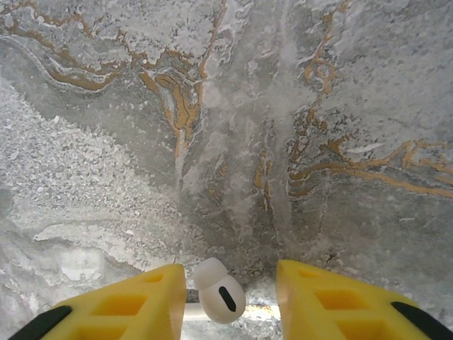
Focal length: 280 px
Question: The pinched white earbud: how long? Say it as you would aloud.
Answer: two centimetres

